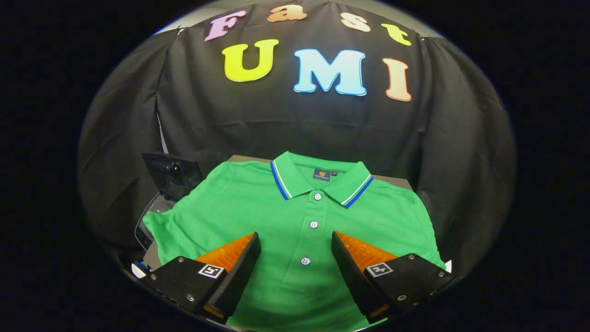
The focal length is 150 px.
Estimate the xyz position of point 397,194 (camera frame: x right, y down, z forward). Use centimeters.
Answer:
(17.0, 4.5, 22.1)

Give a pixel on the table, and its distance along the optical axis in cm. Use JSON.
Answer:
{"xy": [392, 180], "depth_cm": 27.2}

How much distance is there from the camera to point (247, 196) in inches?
8.77

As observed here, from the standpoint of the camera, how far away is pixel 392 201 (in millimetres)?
207

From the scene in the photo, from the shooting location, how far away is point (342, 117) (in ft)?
2.29

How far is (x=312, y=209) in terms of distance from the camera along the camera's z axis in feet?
0.66

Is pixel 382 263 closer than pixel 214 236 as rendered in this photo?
Yes

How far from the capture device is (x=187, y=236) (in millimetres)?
140

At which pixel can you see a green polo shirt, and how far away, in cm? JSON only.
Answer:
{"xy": [257, 207], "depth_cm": 20.6}

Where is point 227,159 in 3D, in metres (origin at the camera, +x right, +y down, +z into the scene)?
(-0.468, -0.095, 0.897)

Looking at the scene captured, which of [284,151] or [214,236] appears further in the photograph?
[284,151]

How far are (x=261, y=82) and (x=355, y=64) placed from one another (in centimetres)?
49.2

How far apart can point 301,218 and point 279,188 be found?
71mm

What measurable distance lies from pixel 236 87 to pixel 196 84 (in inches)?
11.46

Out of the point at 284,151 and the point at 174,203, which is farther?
the point at 284,151

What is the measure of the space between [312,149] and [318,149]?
34mm

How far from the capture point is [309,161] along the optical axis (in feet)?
1.01

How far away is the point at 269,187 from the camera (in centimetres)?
24.4

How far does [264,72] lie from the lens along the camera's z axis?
0.61m
